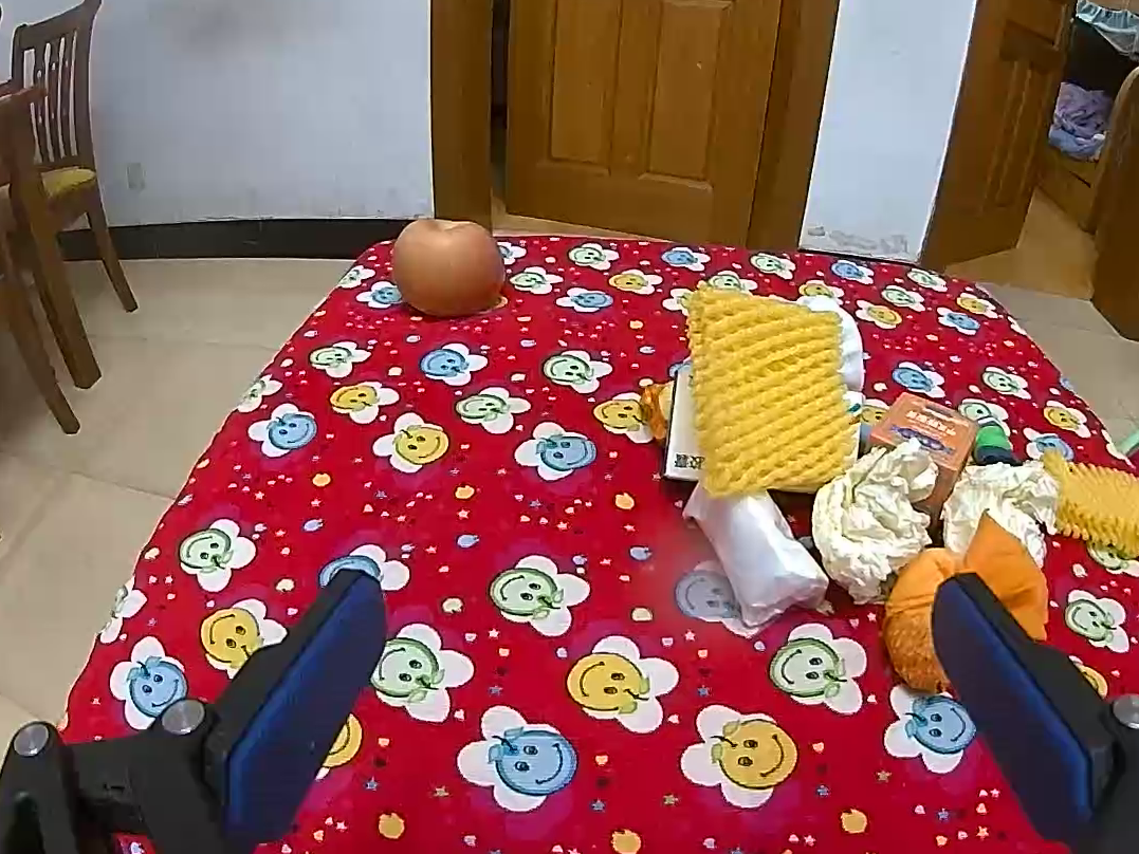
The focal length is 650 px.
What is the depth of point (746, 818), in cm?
17.4
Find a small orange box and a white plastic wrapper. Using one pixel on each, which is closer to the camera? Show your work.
Small orange box: pixel (933, 426), depth ≈ 28.5 cm
White plastic wrapper: pixel (774, 574), depth ≈ 23.3 cm
Compare the depths: 23.3 < 28.5
Closer: white plastic wrapper
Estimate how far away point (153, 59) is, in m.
1.288
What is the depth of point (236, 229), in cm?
164.1
